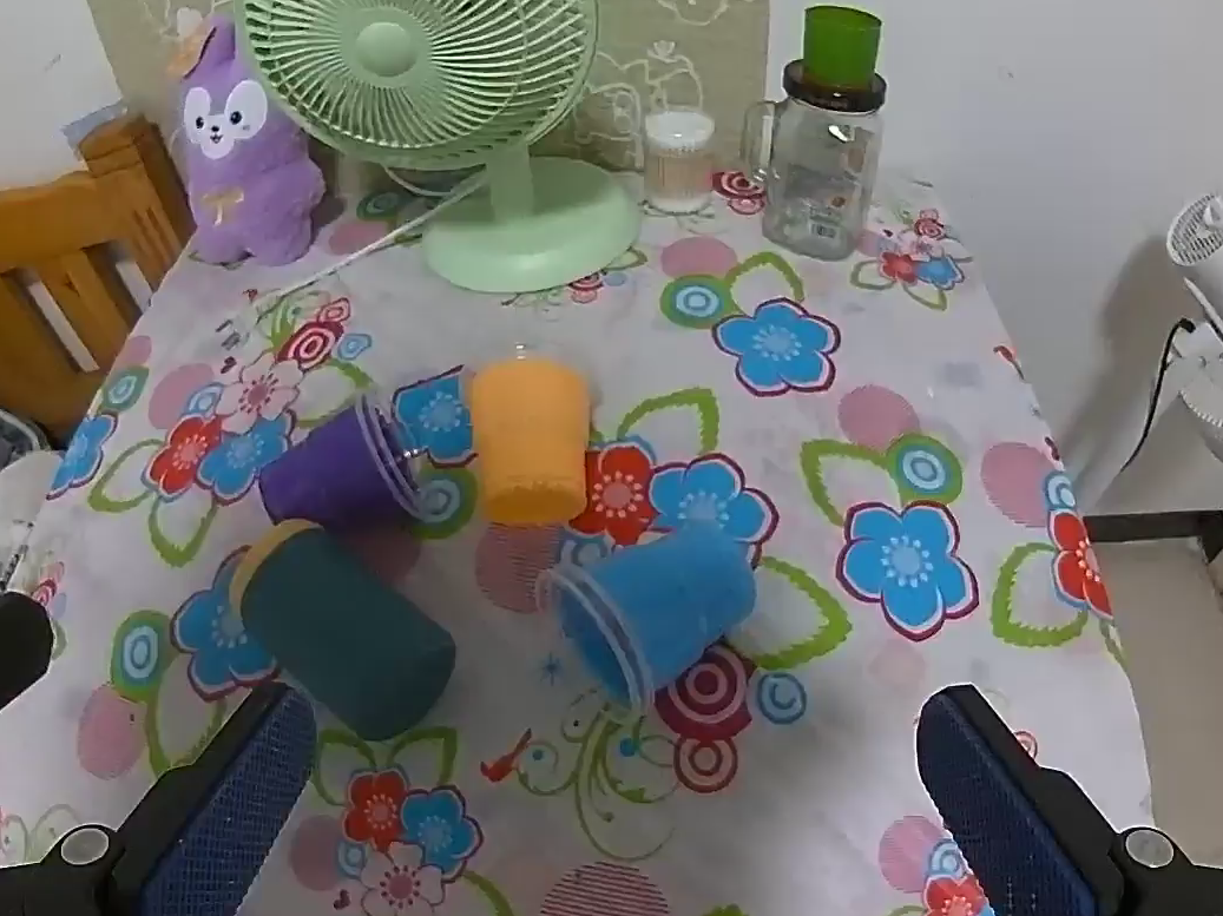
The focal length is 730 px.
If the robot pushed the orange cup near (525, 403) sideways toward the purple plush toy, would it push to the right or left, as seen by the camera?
left

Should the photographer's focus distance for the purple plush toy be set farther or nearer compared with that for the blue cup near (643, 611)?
farther

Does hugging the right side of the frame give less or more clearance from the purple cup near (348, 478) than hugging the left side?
more

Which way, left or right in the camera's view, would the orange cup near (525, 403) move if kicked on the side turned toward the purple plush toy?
right

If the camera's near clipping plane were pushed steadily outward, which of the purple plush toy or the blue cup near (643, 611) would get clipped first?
the blue cup

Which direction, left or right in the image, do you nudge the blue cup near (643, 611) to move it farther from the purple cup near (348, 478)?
right

